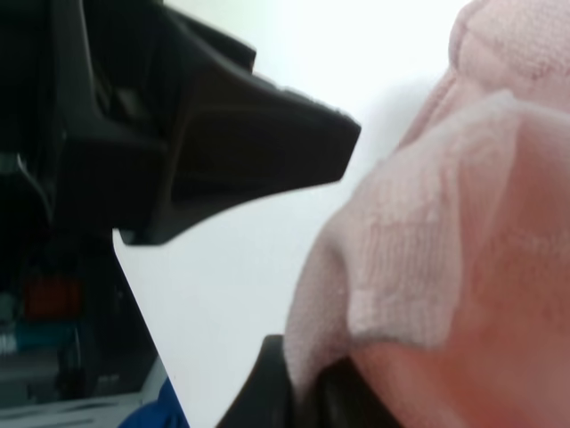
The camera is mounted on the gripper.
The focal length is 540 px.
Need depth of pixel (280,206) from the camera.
300 millimeters
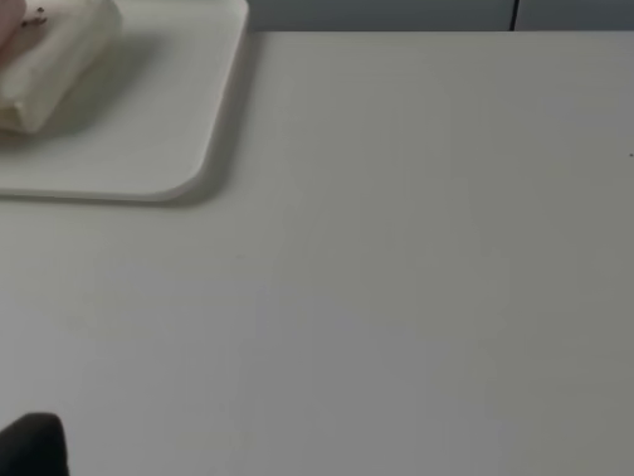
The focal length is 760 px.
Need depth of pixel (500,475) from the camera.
383 millimeters
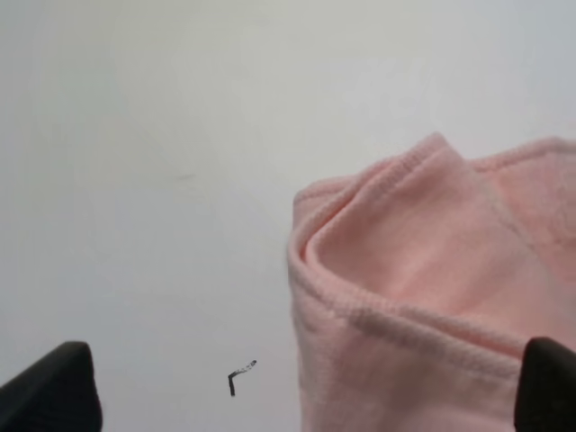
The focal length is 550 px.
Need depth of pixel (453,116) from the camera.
210 millimeters
